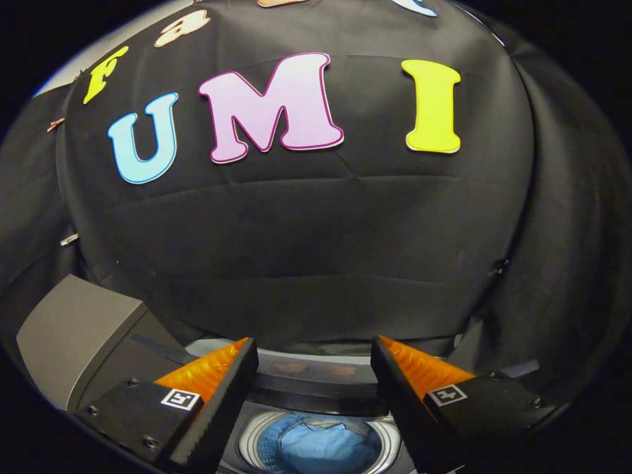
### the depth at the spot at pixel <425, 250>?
It's 24.0 inches away.

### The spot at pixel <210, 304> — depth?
Its depth is about 32.0 inches.

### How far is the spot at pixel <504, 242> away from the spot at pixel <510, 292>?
My estimate is 7.7 inches.

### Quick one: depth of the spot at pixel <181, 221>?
I'd say 25.4 inches.

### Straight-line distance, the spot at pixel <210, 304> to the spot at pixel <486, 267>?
Looks like 40.9 inches.

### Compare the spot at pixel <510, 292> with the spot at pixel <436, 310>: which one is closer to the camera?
Looks like the spot at pixel <510, 292>.

